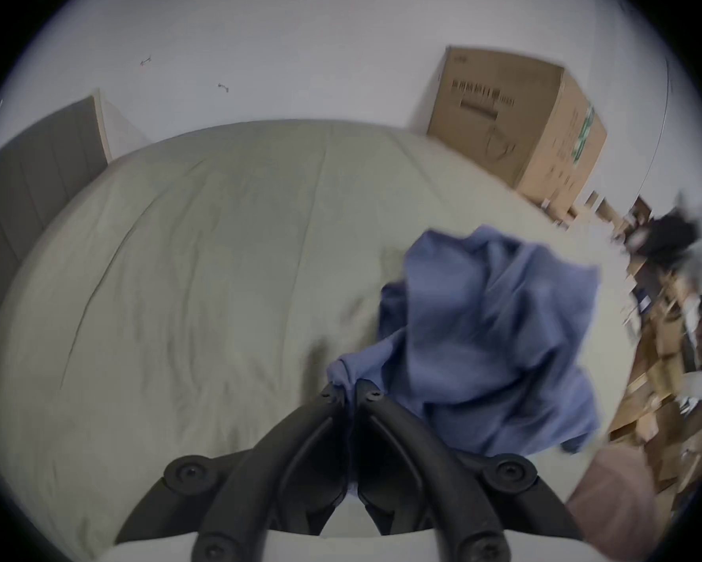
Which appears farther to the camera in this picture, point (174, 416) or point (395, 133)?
point (395, 133)

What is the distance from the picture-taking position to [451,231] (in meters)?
0.293

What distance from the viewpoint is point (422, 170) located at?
0.457 metres

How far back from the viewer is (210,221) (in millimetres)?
231

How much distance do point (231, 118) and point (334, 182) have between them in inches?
29.46

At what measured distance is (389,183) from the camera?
1.191 feet

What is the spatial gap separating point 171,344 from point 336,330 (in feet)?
0.426

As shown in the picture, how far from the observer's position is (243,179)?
1.024ft

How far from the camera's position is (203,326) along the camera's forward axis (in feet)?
0.480

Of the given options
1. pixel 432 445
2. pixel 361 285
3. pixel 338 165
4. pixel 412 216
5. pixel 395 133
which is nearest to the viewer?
pixel 432 445

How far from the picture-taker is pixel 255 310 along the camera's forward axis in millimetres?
165

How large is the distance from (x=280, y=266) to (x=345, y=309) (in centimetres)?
7.2

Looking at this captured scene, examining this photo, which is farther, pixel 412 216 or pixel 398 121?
pixel 398 121

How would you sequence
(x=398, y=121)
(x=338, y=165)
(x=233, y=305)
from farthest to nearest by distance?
1. (x=398, y=121)
2. (x=338, y=165)
3. (x=233, y=305)

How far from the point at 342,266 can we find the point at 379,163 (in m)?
0.324

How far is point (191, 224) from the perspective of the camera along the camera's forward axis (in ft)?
0.733

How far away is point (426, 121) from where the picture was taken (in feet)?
2.933

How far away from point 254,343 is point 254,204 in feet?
0.630

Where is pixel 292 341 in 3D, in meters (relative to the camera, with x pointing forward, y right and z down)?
(0.154, -0.042, 0.043)

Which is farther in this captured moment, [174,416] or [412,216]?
[412,216]

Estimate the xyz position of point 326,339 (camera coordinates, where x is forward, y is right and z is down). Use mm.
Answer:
(159, -18, 43)

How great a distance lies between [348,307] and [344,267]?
0.150 ft

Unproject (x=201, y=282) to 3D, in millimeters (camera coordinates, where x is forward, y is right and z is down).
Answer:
(172, -133, 0)
